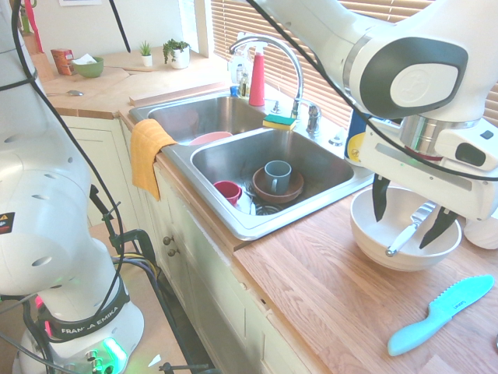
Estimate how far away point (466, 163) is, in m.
0.36
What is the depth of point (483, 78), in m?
0.33
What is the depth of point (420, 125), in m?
0.38
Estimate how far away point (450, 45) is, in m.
0.30
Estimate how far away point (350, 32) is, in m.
0.37
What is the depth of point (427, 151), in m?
0.39
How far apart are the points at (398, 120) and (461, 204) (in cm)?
14.1
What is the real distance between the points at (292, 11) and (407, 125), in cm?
20.6
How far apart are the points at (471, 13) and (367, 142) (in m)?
0.21
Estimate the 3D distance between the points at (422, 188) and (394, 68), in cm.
20.8
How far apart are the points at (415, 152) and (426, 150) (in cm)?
2.4
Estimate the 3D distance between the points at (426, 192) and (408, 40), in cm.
22.6
